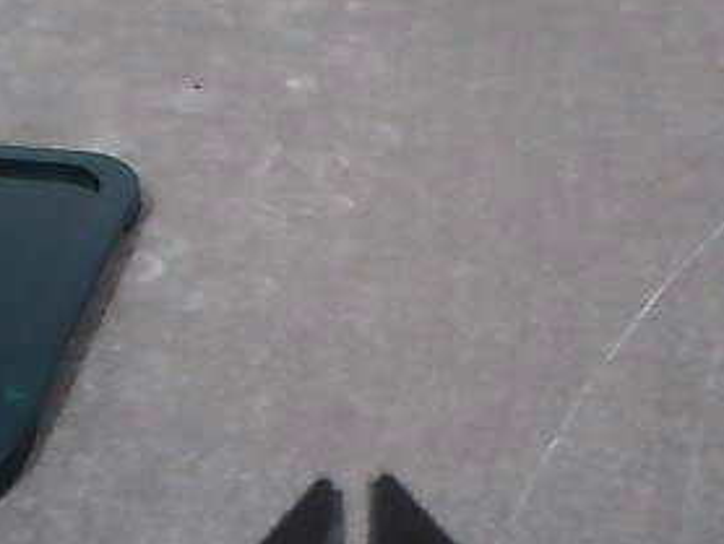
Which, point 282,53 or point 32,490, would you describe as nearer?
point 32,490

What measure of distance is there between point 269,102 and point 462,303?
14.1 centimetres

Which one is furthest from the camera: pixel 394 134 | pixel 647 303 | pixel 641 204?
pixel 394 134

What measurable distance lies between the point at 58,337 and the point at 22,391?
0.023m

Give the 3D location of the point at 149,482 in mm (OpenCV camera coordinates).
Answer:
(-51, 51, 283)

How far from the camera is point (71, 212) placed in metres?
0.372

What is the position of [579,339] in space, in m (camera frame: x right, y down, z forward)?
(0.062, 0.019, 0.338)

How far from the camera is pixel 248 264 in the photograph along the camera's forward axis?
360 millimetres

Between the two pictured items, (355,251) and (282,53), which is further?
(282,53)

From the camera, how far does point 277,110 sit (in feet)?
1.458

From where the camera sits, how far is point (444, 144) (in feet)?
1.412

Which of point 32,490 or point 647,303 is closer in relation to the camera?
point 32,490

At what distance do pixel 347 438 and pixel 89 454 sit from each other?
0.210ft

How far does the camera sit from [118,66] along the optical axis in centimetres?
46.6

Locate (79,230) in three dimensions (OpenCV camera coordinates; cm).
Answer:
(-8.8, -1.3, 36.3)

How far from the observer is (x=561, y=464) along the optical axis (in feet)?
0.972

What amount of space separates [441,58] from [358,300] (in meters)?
0.177

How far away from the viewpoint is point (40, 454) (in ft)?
0.948

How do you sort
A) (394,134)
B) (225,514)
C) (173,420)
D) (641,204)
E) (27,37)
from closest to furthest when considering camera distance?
(225,514)
(173,420)
(641,204)
(394,134)
(27,37)

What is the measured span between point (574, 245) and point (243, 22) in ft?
0.672

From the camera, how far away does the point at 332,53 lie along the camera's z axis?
49.0cm

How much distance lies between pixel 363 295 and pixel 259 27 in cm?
19.7

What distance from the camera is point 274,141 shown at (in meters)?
0.425
